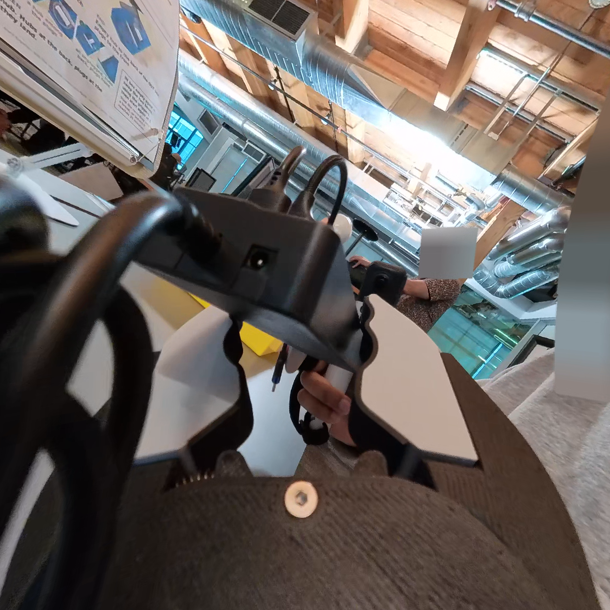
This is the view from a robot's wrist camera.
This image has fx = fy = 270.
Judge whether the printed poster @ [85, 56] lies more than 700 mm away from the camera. No
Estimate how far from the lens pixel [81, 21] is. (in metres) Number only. 0.334
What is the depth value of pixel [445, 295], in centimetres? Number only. 160.8
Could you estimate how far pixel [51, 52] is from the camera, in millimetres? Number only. 312
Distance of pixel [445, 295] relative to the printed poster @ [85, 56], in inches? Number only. 66.4
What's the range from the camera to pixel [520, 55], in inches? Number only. 91.3
